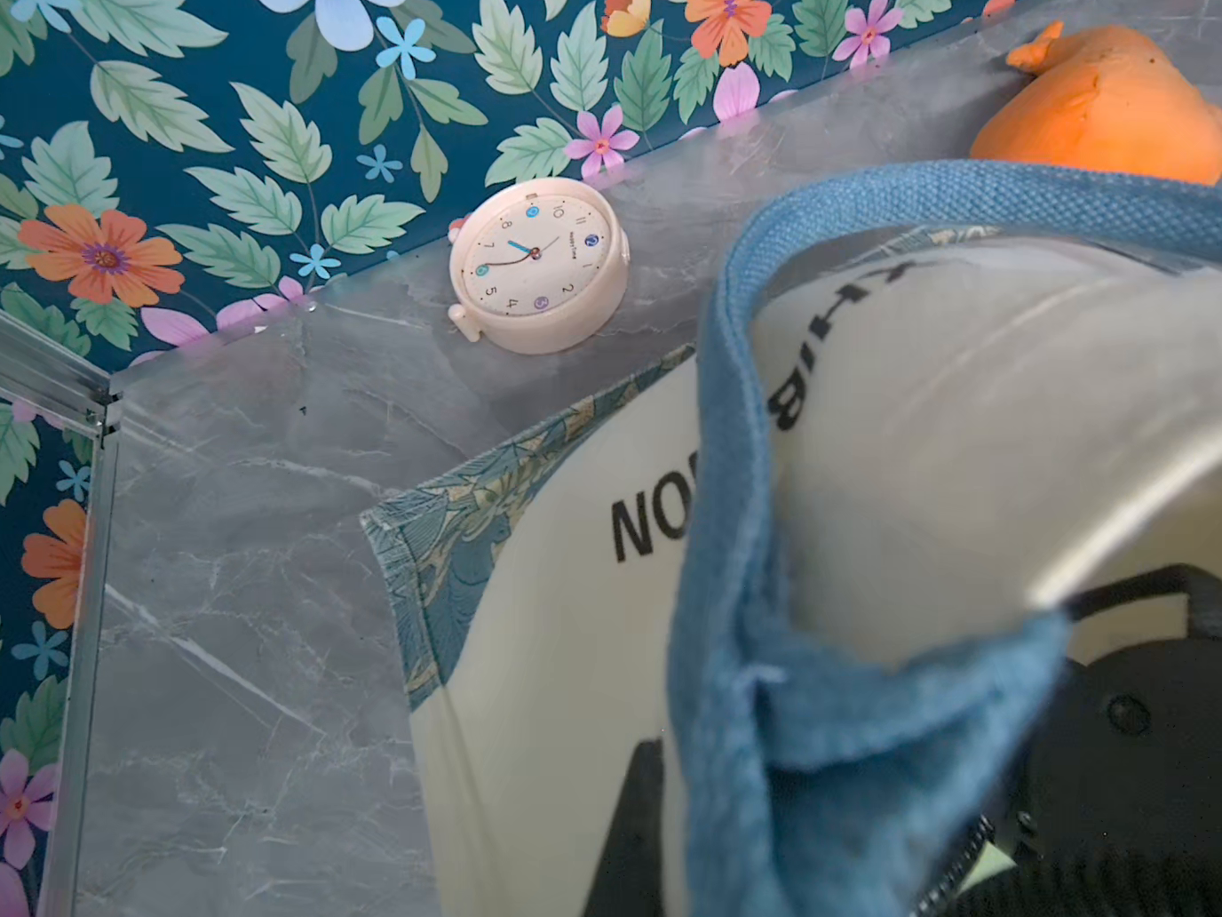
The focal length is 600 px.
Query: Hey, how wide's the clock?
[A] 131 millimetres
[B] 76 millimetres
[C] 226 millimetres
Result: [A]
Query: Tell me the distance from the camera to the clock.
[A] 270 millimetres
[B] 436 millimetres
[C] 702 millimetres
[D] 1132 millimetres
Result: [B]
